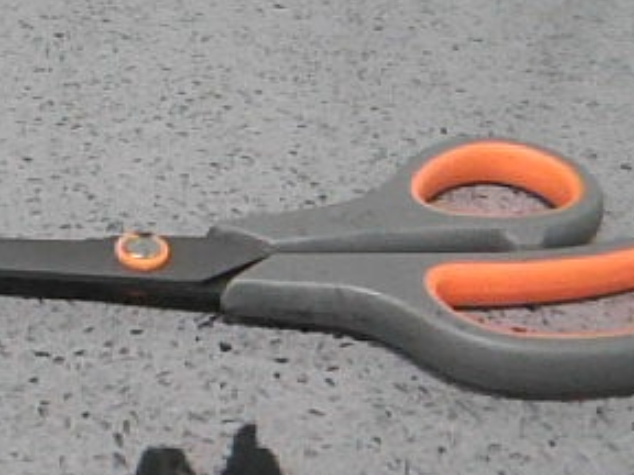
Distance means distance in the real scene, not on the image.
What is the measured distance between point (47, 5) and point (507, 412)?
0.602ft

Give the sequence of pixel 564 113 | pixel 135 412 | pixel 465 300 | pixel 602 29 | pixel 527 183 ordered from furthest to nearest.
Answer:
pixel 602 29 → pixel 564 113 → pixel 527 183 → pixel 465 300 → pixel 135 412

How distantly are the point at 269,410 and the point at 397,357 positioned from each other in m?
0.031

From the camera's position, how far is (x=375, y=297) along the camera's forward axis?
0.677ft

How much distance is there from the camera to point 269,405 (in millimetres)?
191

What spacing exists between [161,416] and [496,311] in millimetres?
76

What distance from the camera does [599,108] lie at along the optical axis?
12.16 inches

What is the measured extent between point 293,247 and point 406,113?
0.084m

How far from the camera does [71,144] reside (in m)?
0.249

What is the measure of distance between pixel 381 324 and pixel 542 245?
48 millimetres

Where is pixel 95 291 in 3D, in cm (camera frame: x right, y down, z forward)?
(-4.3, 1.0, 20.7)

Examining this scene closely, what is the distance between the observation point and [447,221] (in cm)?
23.0

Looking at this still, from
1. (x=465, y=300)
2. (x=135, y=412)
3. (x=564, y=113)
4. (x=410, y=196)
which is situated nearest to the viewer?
(x=135, y=412)

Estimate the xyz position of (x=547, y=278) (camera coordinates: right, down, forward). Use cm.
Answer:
(4.6, 0.8, 22.5)

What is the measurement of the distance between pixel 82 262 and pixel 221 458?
0.049m

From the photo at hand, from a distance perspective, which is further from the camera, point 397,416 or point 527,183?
point 527,183

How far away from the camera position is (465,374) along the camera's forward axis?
7.92 inches

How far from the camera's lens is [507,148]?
26.3 centimetres

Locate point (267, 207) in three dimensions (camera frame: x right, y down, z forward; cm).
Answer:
(-1.1, -0.7, 24.2)

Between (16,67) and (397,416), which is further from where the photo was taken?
(16,67)

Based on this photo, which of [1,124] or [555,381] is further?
[1,124]

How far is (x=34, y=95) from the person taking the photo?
0.264m

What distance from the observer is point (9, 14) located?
0.983ft
